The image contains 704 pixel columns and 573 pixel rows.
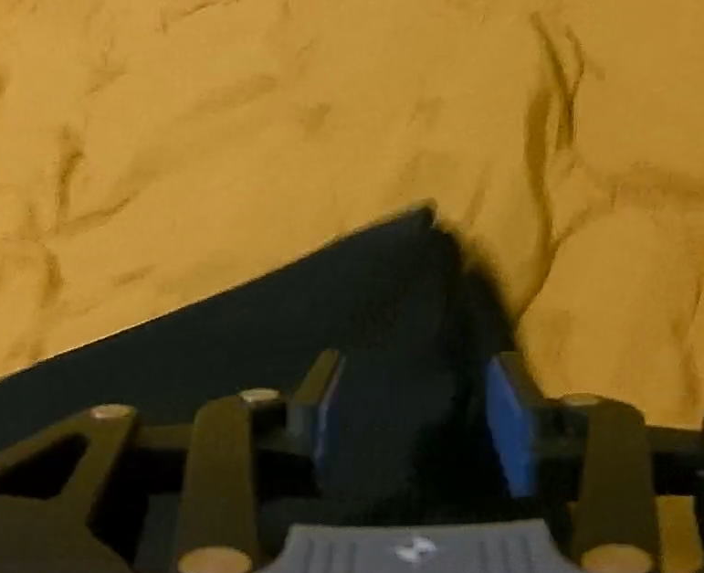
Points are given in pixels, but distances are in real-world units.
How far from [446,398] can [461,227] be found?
0.072 m

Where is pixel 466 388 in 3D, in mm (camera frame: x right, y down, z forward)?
(29, 27, 175)

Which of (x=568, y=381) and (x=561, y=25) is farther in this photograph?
(x=561, y=25)

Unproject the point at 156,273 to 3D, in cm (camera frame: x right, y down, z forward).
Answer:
(-9.7, -0.5, 33.0)

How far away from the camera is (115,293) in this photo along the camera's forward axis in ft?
1.136

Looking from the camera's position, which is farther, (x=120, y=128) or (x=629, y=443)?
(x=120, y=128)

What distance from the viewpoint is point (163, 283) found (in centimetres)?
32.2

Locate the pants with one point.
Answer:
[242, 349]

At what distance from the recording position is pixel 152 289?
326 mm

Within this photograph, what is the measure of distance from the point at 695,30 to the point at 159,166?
28.9cm

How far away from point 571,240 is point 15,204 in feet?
1.465

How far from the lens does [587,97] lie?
0.740 ft

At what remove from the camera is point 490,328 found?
19.1 cm

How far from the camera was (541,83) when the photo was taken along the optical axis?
0.238 meters

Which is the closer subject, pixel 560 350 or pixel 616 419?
pixel 616 419

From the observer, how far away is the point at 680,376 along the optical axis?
162 millimetres

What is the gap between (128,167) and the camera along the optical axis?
40.4cm

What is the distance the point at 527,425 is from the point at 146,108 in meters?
0.396
